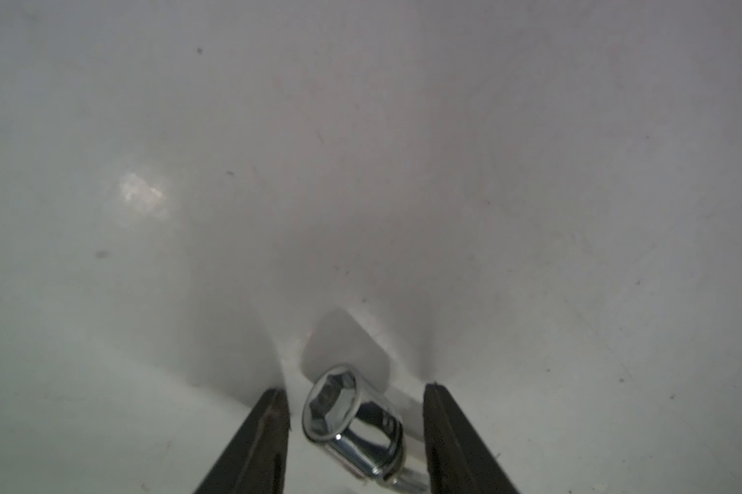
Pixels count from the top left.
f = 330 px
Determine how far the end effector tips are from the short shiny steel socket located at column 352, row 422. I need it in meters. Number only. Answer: 0.011
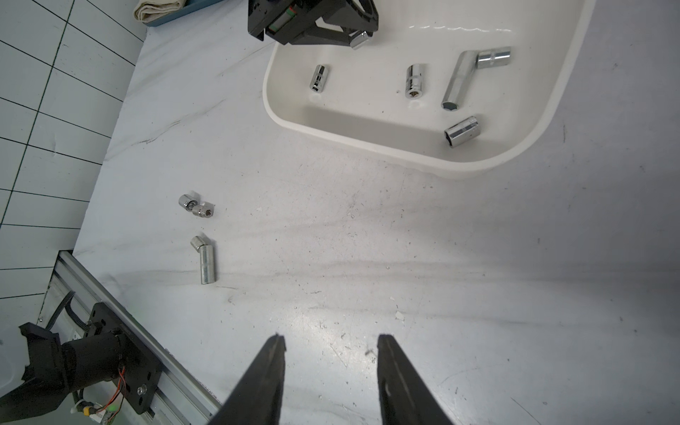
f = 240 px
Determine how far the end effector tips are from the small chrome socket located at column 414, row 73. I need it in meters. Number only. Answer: 0.249
